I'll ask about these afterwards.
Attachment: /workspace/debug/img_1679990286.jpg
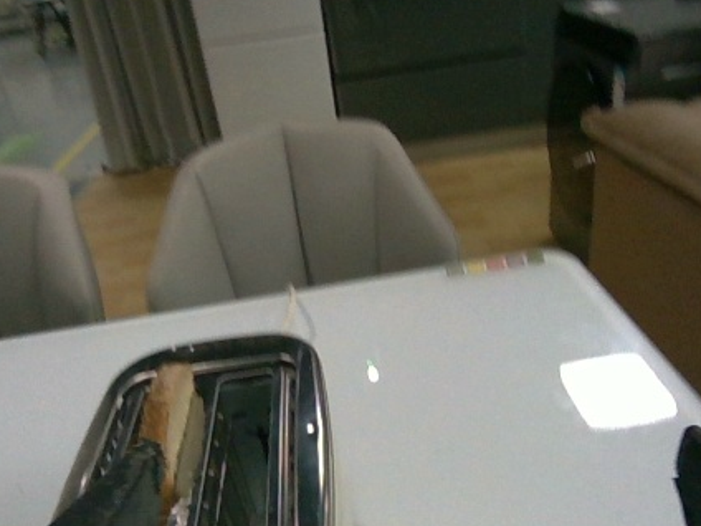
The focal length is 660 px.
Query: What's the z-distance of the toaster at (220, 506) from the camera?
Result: About 36.8 centimetres.
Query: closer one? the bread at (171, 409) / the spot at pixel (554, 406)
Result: The bread at (171, 409).
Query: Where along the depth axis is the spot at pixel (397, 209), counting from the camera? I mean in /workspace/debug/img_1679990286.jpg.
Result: About 104.2 centimetres.
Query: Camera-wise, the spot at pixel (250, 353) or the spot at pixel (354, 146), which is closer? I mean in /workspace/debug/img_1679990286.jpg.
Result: The spot at pixel (250, 353).
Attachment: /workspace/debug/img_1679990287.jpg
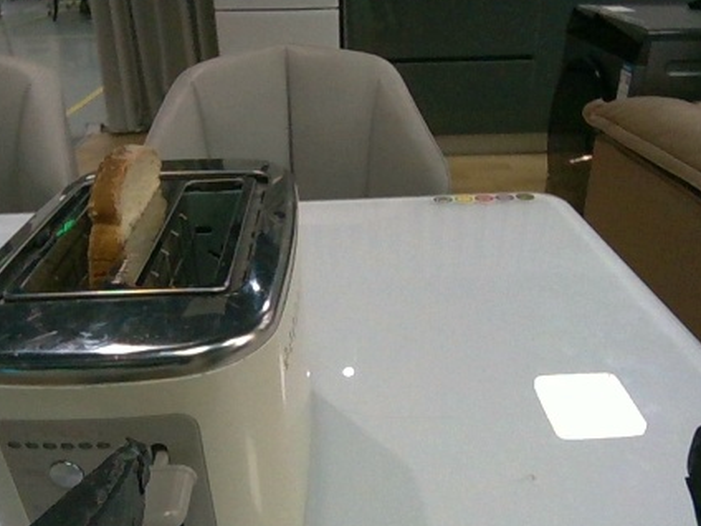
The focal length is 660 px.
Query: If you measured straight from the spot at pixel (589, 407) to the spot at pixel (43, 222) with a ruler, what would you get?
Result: About 41.1 centimetres.
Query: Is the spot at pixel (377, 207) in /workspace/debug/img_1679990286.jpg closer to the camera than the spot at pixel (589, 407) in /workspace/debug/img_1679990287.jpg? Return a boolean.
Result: False
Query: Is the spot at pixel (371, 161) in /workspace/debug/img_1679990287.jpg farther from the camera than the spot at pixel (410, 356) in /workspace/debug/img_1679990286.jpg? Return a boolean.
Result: True
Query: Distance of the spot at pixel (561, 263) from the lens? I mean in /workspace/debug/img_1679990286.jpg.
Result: About 88.6 centimetres.
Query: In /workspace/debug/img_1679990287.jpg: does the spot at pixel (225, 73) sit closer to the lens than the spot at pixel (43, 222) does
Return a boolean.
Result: False
